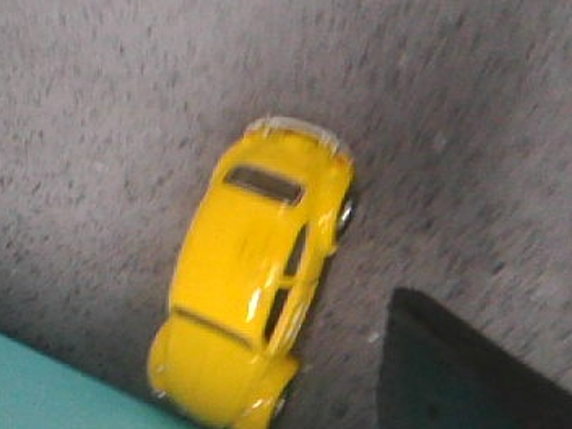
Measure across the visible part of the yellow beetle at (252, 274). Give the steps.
Physical size: about 4.5 cm
Endpoints: (182, 250), (313, 295)
Size in pixels = sqrt((313 - 182)^2 + (295 - 250)^2) = 139 px
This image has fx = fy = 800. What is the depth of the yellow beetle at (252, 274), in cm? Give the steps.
Distance = focal length * physical size / size in pixels = 800 * 4.5 / 139 = 25.9 cm
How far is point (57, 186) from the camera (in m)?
0.321
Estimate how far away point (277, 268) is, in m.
0.242
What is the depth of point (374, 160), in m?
0.270
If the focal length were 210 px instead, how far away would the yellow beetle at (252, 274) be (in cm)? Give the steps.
Distance = focal length * physical size / size in pixels = 210 * 4.5 / 139 = 6.8 cm
